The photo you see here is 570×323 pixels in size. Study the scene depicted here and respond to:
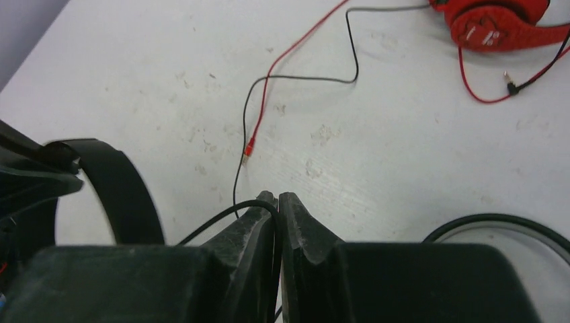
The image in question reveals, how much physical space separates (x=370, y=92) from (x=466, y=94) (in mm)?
106

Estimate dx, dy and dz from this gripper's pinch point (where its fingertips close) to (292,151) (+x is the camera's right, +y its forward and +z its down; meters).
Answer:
(0.015, 0.217, -0.030)

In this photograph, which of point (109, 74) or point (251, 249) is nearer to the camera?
point (251, 249)

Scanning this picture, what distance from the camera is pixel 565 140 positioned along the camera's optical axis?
29.3 cm

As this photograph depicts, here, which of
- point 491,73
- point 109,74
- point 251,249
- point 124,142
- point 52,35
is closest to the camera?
point 251,249

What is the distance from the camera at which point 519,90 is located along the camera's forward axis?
1.033 feet

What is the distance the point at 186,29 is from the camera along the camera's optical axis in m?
0.47

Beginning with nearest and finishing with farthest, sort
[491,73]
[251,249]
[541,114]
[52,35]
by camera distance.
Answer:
[251,249]
[541,114]
[491,73]
[52,35]

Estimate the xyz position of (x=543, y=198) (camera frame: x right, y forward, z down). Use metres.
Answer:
(0.258, 0.285, 0.037)

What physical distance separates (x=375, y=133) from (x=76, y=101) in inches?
19.24

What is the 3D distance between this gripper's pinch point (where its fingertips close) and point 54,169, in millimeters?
158

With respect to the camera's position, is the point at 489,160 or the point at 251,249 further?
the point at 489,160

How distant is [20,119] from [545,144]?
77.5 cm

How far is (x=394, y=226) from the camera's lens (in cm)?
31.4

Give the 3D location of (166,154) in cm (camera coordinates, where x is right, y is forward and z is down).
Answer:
(-16.6, 41.5, -0.9)

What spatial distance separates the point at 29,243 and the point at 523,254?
0.42m

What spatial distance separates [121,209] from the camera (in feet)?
0.49

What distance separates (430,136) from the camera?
0.33 metres

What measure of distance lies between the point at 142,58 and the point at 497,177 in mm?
521

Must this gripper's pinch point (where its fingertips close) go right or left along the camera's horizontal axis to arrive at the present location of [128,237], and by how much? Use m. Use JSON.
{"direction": "left", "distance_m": 0.075}

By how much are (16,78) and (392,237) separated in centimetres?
70.9

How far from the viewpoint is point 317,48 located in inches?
15.53

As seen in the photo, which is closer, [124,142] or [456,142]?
[456,142]

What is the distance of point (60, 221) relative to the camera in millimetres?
436

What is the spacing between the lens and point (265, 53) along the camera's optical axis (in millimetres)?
415

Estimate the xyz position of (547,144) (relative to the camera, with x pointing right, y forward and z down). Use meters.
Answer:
(0.272, 0.296, -0.017)

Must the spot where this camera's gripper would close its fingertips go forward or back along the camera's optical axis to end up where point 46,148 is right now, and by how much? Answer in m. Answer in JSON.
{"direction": "forward", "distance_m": 0.040}
